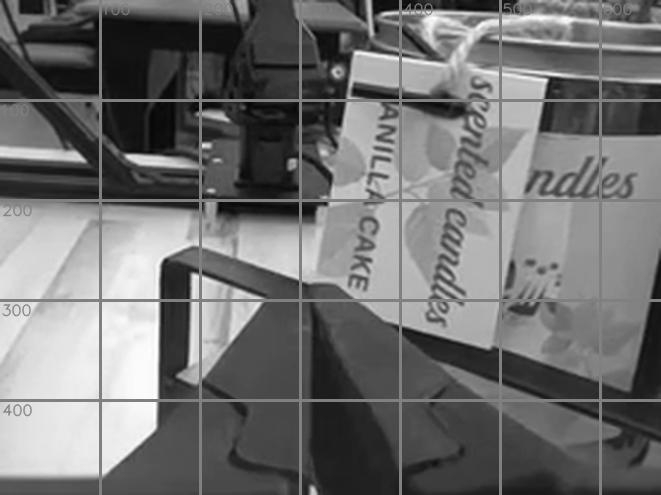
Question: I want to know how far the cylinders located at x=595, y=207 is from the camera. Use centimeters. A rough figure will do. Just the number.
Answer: 15

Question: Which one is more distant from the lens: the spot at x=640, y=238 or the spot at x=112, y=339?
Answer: spot at x=112, y=339

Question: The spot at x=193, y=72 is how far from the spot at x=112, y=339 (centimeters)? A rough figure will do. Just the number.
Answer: 89

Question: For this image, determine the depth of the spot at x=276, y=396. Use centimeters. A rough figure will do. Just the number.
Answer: 7

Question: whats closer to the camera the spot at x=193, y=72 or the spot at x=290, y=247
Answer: spot at x=290, y=247

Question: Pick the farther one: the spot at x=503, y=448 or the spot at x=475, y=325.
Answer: spot at x=475, y=325

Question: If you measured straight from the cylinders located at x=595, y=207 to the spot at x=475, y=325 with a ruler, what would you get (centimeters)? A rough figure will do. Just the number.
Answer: 3

